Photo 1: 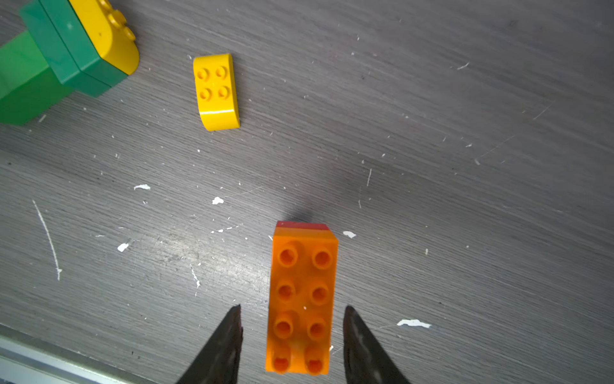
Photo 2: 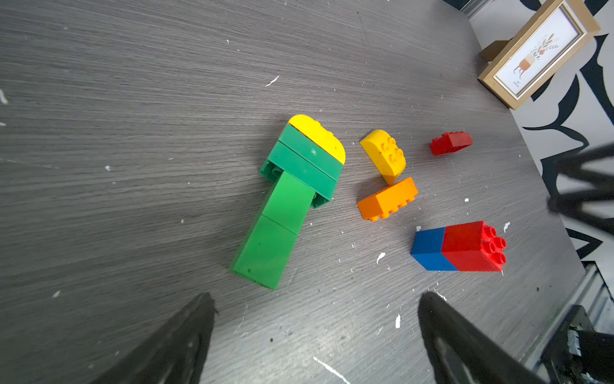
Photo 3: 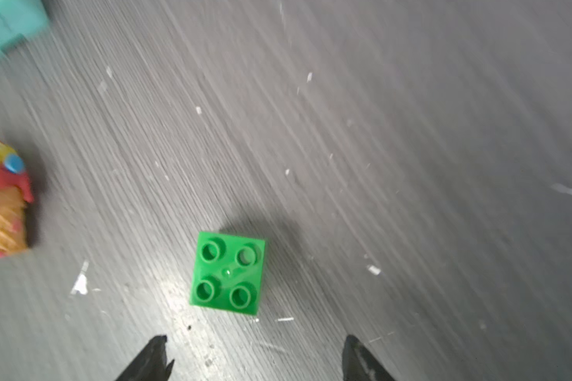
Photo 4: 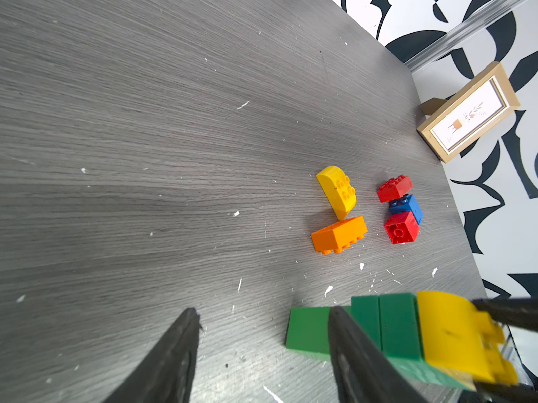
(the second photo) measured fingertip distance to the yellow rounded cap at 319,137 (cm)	13.6
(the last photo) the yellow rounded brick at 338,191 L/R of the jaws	right
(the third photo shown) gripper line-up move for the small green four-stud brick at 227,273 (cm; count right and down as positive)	(-1.5, -0.8)
